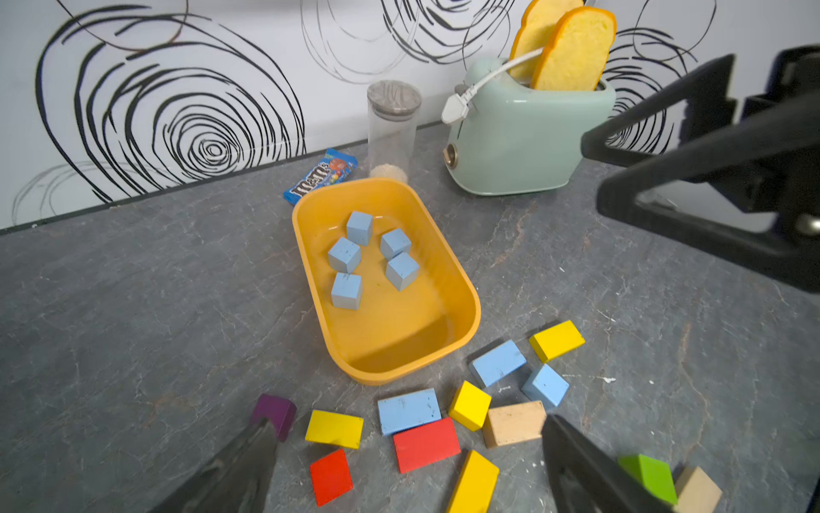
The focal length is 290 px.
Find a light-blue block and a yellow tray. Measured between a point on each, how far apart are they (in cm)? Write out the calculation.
Light-blue block: pixel (408, 410), depth ≈ 28.6 cm
Yellow tray: pixel (405, 328), depth ≈ 34.7 cm
Difference in the image plane ≈ 6.3 cm
Depth difference = 34.7 - 28.6 = 6.1 cm
Straight-line distance = √(difference in the image plane² + depth difference²) = √(6.3² + 6.1²) = 8.8 cm
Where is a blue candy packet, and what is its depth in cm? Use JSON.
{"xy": [337, 164], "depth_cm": 48.5}
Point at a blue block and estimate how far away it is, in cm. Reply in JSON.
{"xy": [545, 387], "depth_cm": 30.1}
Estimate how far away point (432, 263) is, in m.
0.379
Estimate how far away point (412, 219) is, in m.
0.408
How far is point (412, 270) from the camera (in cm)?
36.0
